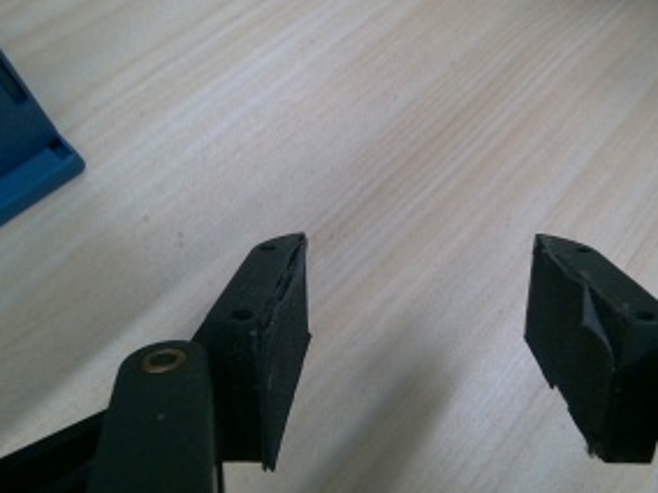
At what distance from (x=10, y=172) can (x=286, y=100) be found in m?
0.076

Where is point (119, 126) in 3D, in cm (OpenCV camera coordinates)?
(-6.0, -3.5, 15.0)

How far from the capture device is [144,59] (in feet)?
0.525

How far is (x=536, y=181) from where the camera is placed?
0.505 feet

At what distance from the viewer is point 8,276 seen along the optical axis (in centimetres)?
13.2

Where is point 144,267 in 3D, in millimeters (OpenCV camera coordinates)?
(-47, 5, 135)

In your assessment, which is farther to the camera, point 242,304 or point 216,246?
point 216,246

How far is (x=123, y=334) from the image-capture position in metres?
0.128

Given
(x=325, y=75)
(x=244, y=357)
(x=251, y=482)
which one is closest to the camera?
(x=244, y=357)

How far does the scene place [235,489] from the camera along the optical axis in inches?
4.57

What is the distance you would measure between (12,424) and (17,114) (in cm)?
7.2

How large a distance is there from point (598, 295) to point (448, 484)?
0.225 ft

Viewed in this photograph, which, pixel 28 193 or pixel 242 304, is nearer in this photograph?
pixel 242 304

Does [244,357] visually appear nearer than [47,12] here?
Yes

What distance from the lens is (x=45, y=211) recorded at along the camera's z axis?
0.139 metres

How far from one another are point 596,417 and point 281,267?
0.056 m

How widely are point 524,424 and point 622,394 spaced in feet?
0.203

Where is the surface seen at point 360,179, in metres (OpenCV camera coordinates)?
(0.010, -0.020, 0.149)

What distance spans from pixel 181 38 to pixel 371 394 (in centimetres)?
12.4

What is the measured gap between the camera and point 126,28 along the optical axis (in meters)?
0.164

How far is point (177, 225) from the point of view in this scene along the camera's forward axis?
5.51 inches

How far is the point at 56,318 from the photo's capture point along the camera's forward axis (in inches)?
5.06

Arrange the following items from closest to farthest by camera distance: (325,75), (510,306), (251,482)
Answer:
(251,482), (510,306), (325,75)
